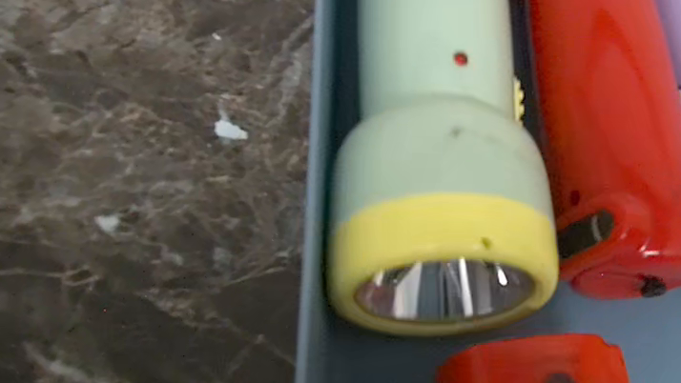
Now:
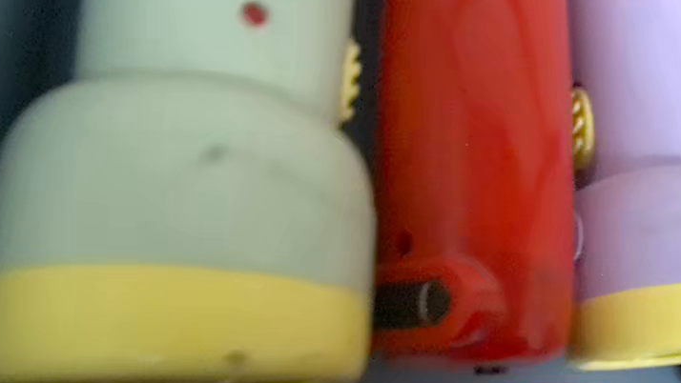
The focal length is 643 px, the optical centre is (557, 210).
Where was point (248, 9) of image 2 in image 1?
[456, 56]
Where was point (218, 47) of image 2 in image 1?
[444, 79]
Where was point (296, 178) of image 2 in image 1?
[503, 145]
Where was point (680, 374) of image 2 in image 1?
out of view
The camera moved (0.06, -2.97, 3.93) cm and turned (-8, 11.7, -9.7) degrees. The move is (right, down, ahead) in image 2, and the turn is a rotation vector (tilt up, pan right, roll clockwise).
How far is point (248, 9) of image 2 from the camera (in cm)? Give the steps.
Match in image 1: (456, 56)
Lens distortion: small, but non-square pixels can throw off triangulation
Depth by eye ≈ 8.4 cm
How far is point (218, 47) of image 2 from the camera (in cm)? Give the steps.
Match in image 1: (444, 79)
Lens distortion: small, but non-square pixels can throw off triangulation
Depth by eye ≈ 8.0 cm
